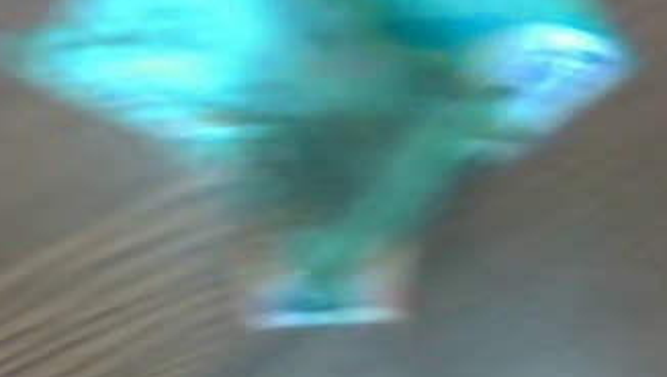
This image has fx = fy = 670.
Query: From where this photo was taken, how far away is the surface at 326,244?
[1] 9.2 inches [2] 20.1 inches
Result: [1] 9.2 inches
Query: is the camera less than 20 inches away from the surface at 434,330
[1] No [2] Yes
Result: [2] Yes
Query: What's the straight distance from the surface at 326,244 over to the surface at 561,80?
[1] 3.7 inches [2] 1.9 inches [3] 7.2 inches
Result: [1] 3.7 inches
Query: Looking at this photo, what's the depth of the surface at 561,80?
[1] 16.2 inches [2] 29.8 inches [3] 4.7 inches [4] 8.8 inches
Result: [4] 8.8 inches
